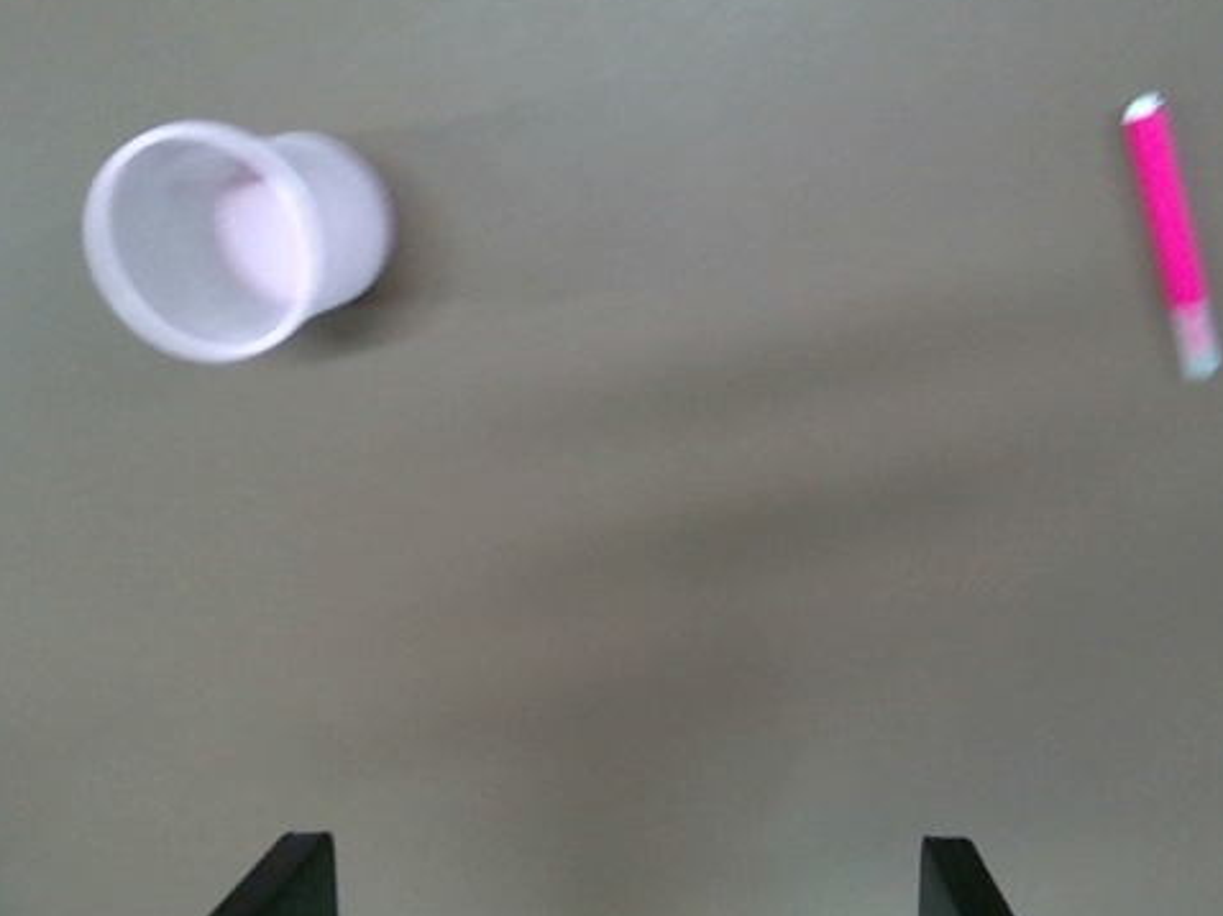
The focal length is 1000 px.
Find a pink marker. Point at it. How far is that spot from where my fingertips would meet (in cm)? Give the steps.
Where the fingertips would meet: at (631, 859), depth ≈ 16.4 cm
Pink marker: at (1150, 139), depth ≈ 44.1 cm
Ahead = object depth - fingertip depth = 44.1 - 16.4 = 27.7 cm
Right of the fingertips ≈ 21.4 cm
Down from the fingertips ≈ -21.7 cm
Distance = √(ahead² + right² + down²) = √(27.7² + 21.4² + (-21.7)²) = 41.2 cm
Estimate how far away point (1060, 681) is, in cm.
54.1
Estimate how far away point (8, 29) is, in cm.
45.0
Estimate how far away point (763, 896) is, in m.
0.597
